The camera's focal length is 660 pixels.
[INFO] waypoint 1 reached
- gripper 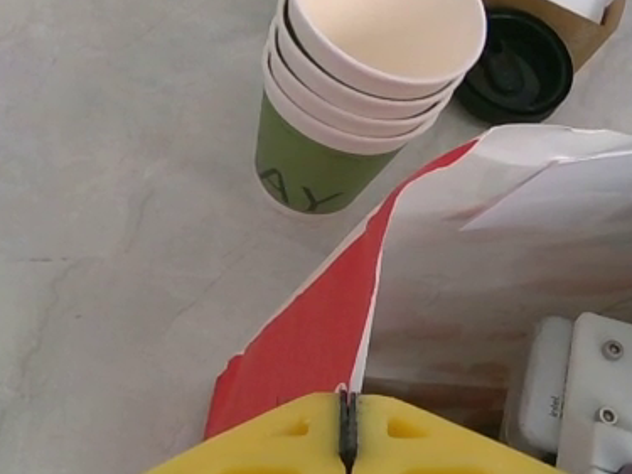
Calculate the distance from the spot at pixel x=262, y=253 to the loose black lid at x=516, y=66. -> 237 millimetres
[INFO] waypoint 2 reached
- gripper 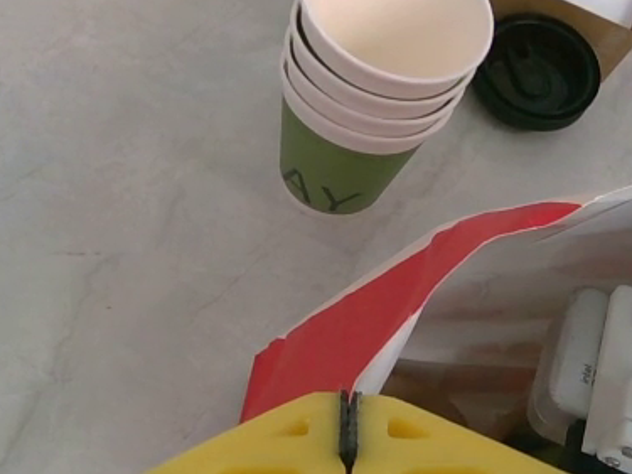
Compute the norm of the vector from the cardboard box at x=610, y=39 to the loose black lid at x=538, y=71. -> 57 millimetres
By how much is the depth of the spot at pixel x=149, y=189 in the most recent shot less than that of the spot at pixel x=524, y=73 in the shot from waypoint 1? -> 73 millimetres
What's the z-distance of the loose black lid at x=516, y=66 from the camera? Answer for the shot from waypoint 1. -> 467 millimetres
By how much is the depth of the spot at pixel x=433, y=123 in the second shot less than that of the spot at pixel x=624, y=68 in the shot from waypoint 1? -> 218 millimetres
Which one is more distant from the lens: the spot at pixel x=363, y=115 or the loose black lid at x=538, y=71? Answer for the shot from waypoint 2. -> The loose black lid at x=538, y=71
